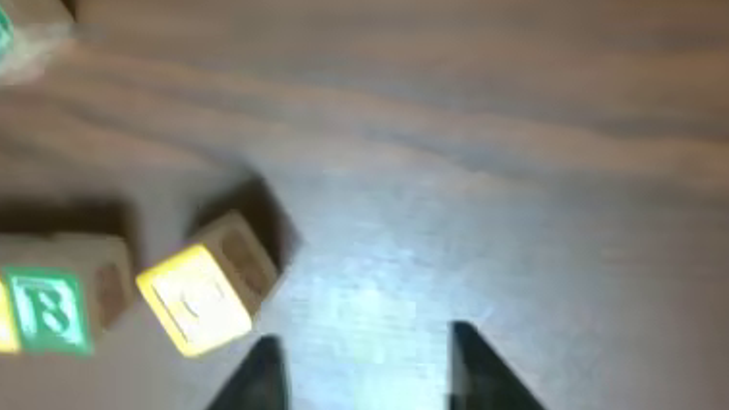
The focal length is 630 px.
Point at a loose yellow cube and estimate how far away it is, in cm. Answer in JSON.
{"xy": [204, 289], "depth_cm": 19.7}
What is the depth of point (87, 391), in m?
0.260
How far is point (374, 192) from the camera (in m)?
0.209
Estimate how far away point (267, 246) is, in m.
0.223
